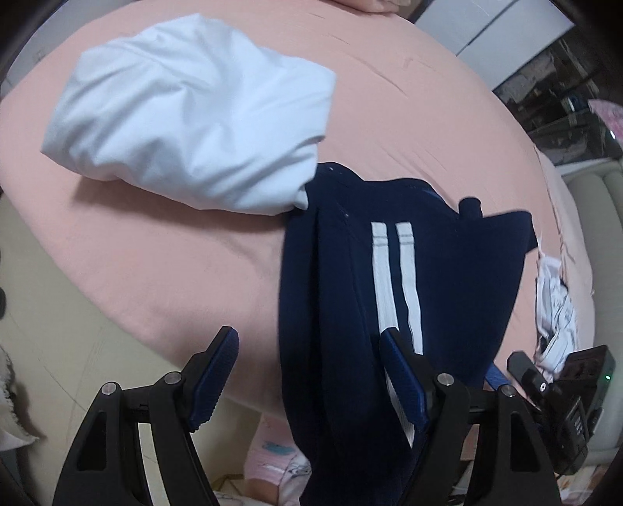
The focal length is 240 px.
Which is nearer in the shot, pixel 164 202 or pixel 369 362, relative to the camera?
pixel 369 362

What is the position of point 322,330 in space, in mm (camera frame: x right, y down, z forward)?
(8, 34, 127)

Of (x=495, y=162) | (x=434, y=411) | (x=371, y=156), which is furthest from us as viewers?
(x=495, y=162)

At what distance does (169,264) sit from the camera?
139 mm

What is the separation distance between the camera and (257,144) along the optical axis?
122mm

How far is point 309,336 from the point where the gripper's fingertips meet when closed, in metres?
0.01

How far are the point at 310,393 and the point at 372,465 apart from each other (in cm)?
5.7

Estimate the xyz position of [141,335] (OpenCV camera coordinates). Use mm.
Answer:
(-104, 43, 122)

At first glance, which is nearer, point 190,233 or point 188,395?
point 188,395

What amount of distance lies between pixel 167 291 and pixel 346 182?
146 mm

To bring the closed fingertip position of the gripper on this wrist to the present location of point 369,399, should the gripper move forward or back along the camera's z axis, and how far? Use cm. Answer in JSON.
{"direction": "back", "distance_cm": 2.5}

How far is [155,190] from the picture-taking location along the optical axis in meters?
0.11

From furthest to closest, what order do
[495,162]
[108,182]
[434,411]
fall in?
[495,162], [108,182], [434,411]

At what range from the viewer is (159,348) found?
123mm

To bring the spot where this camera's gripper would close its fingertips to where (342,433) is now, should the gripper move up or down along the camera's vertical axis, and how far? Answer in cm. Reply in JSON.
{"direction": "down", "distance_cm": 4.8}

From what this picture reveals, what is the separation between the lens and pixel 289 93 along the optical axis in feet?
0.45

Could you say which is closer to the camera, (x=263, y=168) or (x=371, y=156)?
(x=263, y=168)

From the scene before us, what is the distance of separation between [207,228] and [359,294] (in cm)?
10.7

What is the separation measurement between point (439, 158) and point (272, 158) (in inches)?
10.05

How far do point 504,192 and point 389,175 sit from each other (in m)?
0.32

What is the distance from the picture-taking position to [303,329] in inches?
5.54

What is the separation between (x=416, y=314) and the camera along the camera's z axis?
16.0 cm

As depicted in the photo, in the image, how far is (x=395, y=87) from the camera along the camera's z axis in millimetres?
285

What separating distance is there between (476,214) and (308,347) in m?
0.23

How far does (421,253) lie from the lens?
174 millimetres

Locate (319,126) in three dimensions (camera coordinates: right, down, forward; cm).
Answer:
(0.8, -9.4, 14.2)

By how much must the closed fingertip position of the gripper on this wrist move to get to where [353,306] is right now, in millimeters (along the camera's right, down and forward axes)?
(26, -13, 2)
